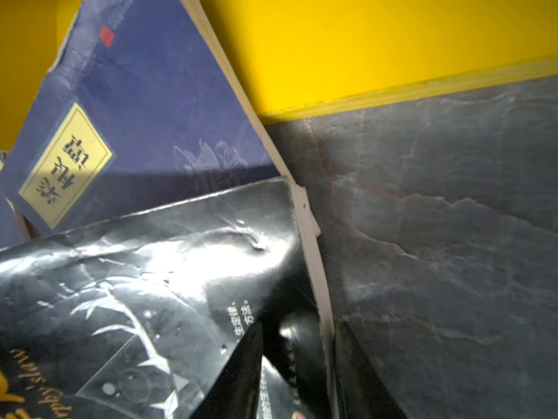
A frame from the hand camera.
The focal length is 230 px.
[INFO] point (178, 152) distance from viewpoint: 0.111 m
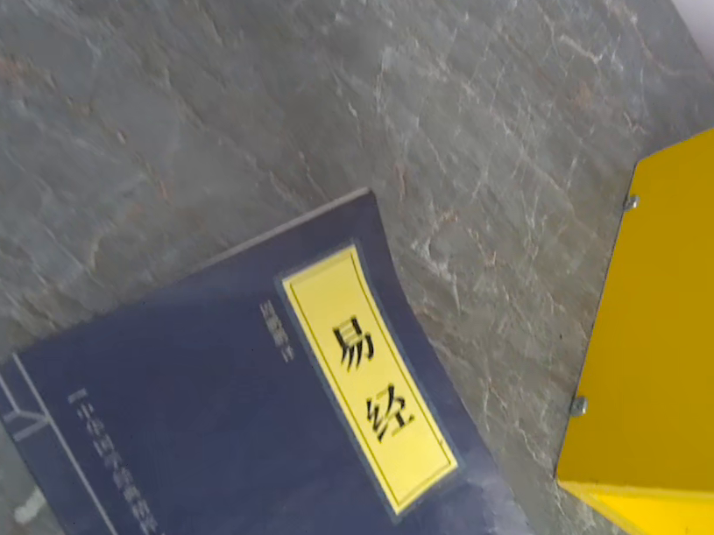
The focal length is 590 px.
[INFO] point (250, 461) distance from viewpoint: 0.203 m
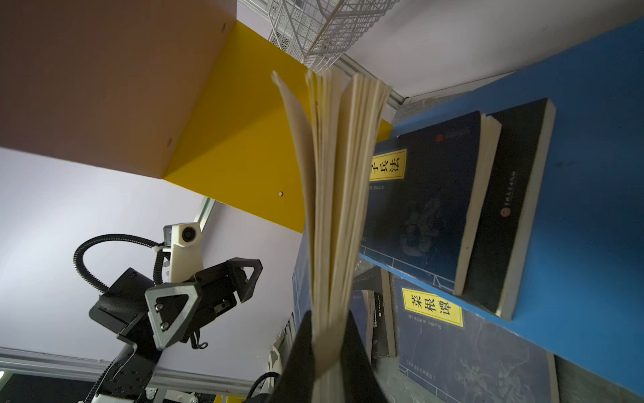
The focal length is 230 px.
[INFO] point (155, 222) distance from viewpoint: 0.608 m
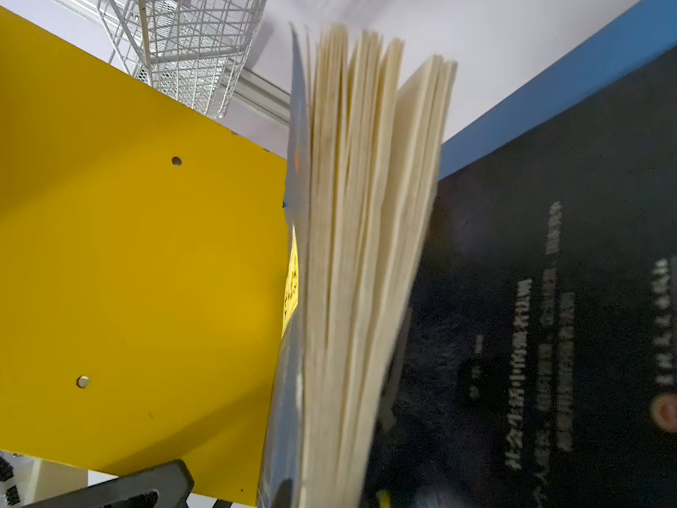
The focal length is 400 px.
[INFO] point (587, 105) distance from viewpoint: 0.124 m
